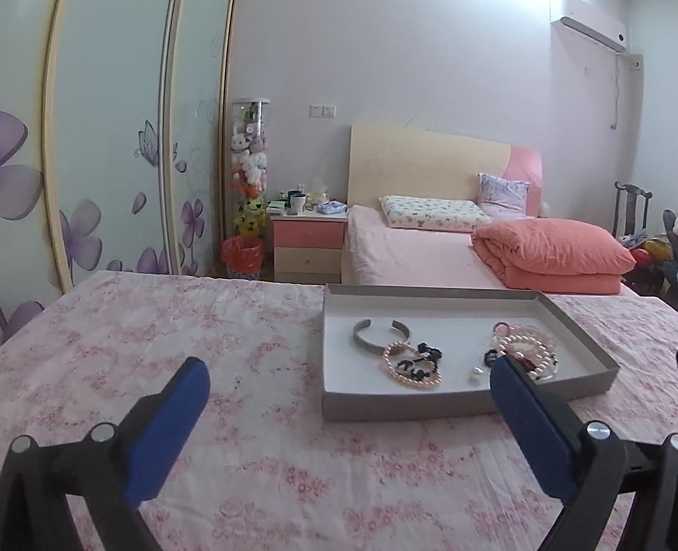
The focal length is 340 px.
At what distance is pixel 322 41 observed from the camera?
1926 millimetres

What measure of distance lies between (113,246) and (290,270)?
123.2cm

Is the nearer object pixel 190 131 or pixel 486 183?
pixel 190 131

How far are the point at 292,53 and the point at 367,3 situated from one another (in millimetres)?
660

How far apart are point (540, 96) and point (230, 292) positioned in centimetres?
273.7

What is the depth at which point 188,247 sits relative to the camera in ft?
5.76

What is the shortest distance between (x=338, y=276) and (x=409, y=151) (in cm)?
97.0

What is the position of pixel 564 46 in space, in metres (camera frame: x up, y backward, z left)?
(1.878, -1.871, -1.847)

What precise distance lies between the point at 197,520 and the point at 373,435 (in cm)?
15.7

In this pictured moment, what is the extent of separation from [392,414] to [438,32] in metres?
2.54

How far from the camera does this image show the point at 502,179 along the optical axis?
7.172ft

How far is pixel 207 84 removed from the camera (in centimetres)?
172.1

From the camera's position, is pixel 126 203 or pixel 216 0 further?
pixel 216 0

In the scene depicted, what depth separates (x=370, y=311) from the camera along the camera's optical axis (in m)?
0.44

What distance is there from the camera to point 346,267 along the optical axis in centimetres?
182.0

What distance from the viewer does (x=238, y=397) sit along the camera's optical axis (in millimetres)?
291

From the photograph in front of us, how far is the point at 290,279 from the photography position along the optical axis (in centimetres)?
219.3

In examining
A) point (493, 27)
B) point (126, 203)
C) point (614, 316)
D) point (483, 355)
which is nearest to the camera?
point (483, 355)

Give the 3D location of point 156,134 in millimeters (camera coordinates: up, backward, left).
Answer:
(621, -1271, 821)

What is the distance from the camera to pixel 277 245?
6.933ft

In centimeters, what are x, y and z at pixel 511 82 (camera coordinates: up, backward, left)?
(144.8, -202.8, -128.7)

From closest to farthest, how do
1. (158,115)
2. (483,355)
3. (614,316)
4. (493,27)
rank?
1. (483,355)
2. (614,316)
3. (158,115)
4. (493,27)

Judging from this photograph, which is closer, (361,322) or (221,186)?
(361,322)
